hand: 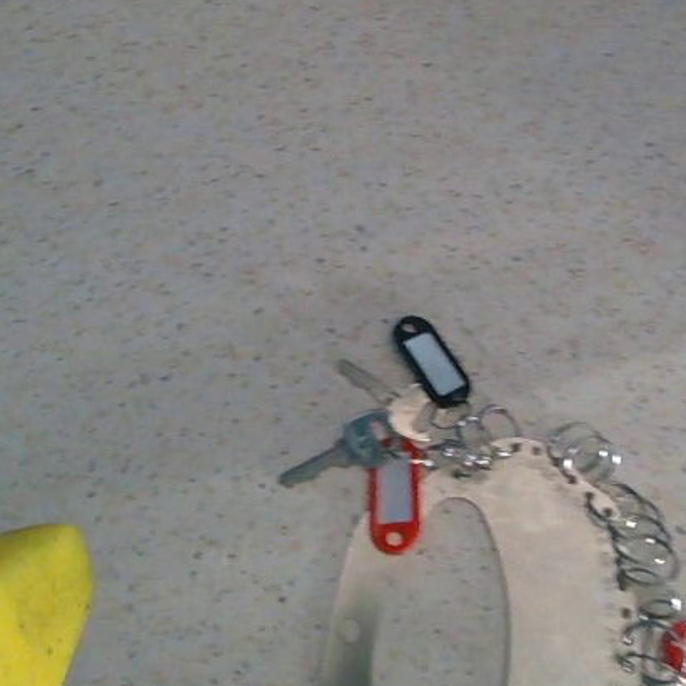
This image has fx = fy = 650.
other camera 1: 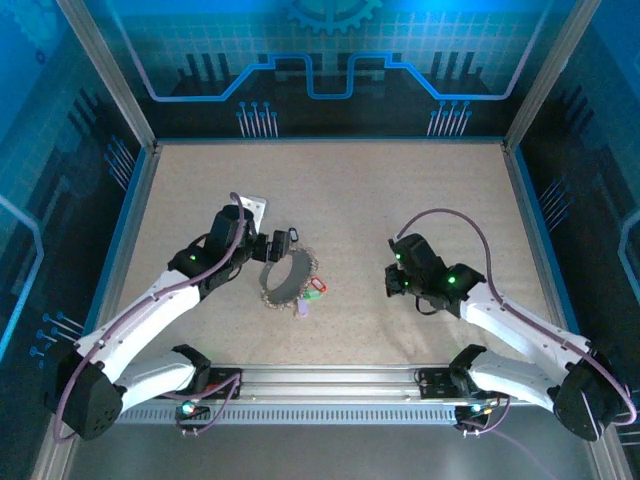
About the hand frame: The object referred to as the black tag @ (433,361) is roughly 5 cm long.
